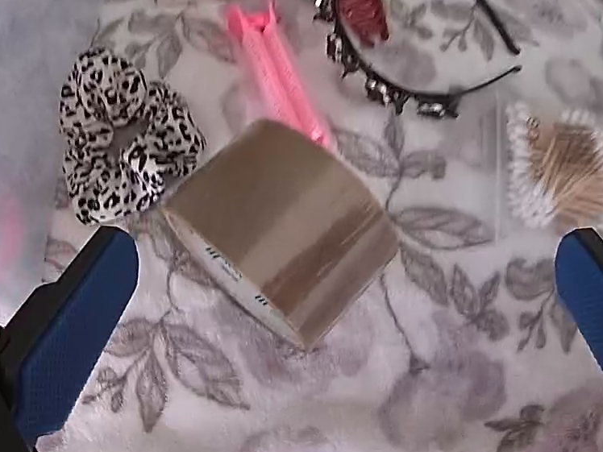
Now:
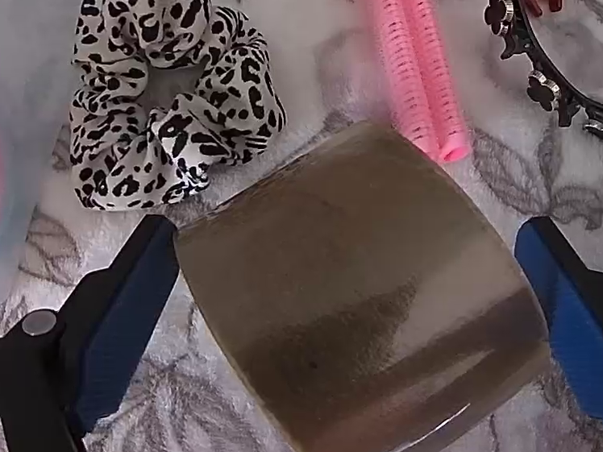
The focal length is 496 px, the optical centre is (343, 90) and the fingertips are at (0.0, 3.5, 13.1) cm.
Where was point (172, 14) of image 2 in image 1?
[123, 86]
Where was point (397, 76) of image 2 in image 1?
[273, 102]
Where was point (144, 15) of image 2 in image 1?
[107, 89]
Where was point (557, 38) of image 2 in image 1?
[387, 57]
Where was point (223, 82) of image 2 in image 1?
[162, 123]
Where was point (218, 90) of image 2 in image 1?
[160, 129]
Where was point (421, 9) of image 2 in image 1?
[281, 57]
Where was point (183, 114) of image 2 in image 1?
[141, 144]
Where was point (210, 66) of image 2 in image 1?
[152, 117]
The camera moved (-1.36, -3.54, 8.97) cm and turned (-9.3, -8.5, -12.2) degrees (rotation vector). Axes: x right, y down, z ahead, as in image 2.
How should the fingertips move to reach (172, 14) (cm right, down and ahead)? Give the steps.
Same point in image 1: (123, 86)
Lens distortion: too large to triangulate
Estimated depth ≈ 15.4 cm
Right of the camera ≈ -5.6 cm
Down from the camera ≈ -2.5 cm
Offset = (right, down, depth) − fingertips = (-5.6, -2.5, 15.4) − (0.0, 3.5, 13.1) = (-5.6, -6.0, 2.3) cm
Would the fingertips close on that exact spot? no
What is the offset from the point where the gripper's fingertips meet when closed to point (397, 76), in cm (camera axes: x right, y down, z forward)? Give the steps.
Same point in image 1: (273, 102)
Lens distortion: small
Without the rotation = (273, 102) rotated by (9.3, 8.5, 12.2) degrees = (354, 14)
Disparity in y = 14 − 76 = -62 px
Pixels from centre = 14 − 90 = -76 px
Depth = (focal length × move down − pixels from centre × move ahead) ÷ disparity = (496 × (-3.54) − (-76) × 8.97) ÷ (-62) = (-1755.84 − (-681.72)) ÷ (-62) = -1074.12 ÷ (-62) = 17.3 cm
Right of the camera = (x − centre x) × depth ÷ focal length = (397 − 343) × 17.3 ÷ 496 = 1.9 cm
Down from the camera = (y − centre y) × depth ÷ focal length = (76 − 90) × 17.3 ÷ 496 = -0.5 cm
Offset = (right, down, depth) − fingertips = (1.9, -0.5, 17.3) − (0.0, 3.5, 13.1) = (1.9, -4.0, 4.2) cm
Would the fingertips close on that exact spot? no
